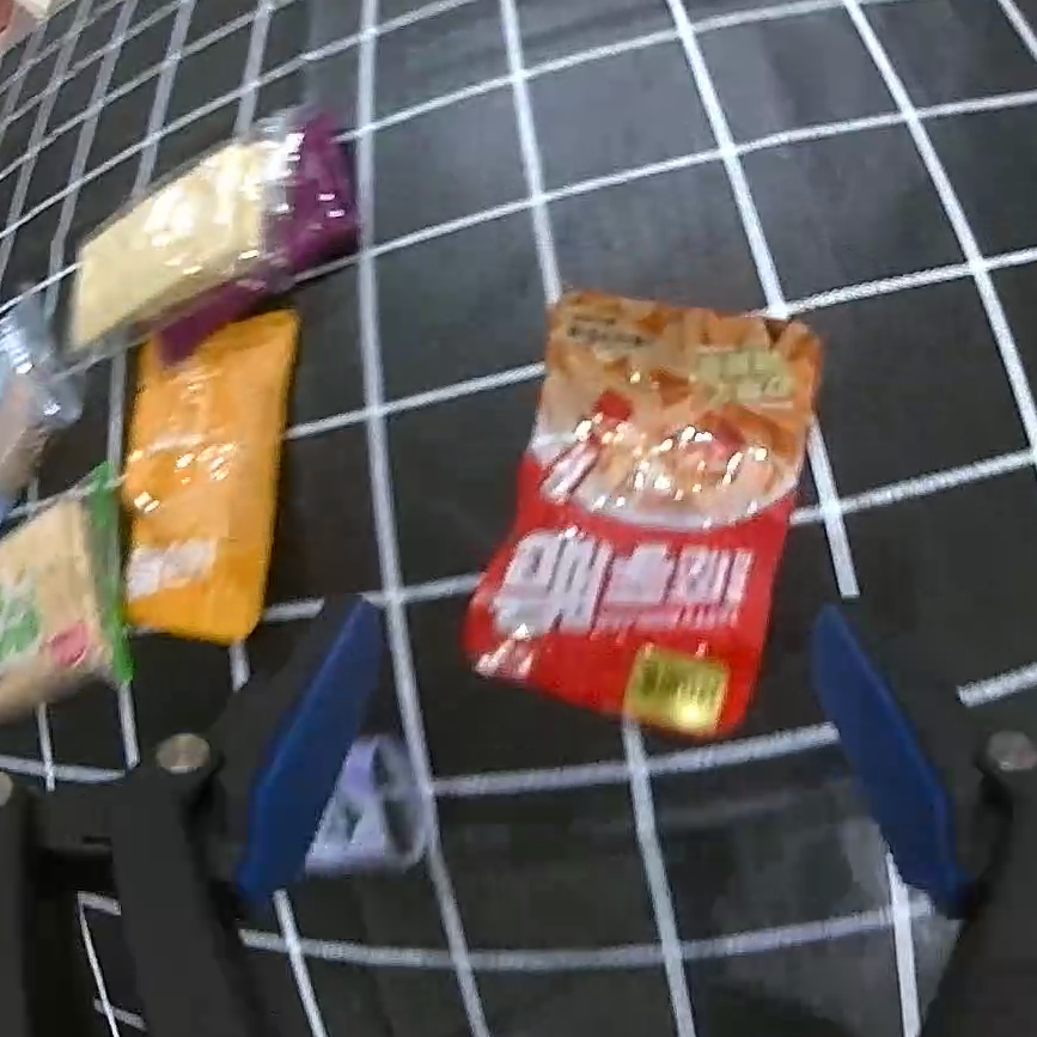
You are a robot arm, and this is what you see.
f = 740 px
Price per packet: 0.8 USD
### What's the z-distance of the red snack bag at (653, 510) from the camera? Answer in mm. Just the number.
153

### How much jaw opening does the red snack bag at (653, 510) require? Answer in mm. Just the number.
60

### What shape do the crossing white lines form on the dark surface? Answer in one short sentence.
They form a grid of roughly square cells.

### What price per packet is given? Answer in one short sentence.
The price per packet is 0.8 USD.

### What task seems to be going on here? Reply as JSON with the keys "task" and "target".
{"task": "picking up a package with a gripper", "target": "red and orange food packet"}

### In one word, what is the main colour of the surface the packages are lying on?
Black

